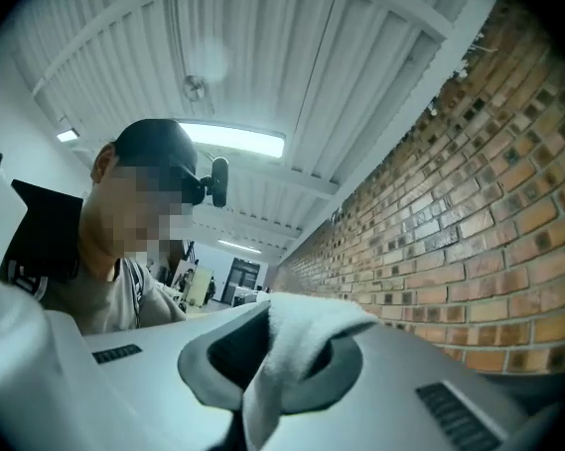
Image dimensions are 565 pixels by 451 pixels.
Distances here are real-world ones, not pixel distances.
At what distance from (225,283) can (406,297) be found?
18.654ft

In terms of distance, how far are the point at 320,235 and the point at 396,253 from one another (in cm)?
109.0

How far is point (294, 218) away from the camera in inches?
104.73

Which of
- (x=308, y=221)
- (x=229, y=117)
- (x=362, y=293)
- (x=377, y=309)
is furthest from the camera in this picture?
(x=308, y=221)

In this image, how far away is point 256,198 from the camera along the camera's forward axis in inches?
92.87

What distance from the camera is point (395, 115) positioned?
0.728 m

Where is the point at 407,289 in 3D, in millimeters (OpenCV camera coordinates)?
(483, 242, 457)

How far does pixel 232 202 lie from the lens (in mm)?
2624

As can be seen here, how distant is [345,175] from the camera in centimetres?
156.6

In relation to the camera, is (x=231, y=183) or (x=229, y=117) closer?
(x=229, y=117)

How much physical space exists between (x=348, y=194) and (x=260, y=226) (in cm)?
205.0

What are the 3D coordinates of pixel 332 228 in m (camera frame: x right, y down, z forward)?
(0.467, 0.027, 1.381)

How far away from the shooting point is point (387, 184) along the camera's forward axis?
0.747 meters

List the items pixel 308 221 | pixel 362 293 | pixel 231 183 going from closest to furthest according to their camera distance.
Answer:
pixel 362 293 → pixel 231 183 → pixel 308 221

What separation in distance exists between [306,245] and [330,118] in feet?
5.149

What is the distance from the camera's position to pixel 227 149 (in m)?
1.546

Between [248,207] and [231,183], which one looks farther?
[248,207]

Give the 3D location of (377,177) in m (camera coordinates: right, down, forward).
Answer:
(0.606, -0.304, 0.853)

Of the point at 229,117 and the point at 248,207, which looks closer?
the point at 229,117

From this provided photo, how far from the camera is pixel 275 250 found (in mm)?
4072

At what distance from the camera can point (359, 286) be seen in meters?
0.751

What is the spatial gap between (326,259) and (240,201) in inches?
71.39

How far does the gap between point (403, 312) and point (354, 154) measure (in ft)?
4.428
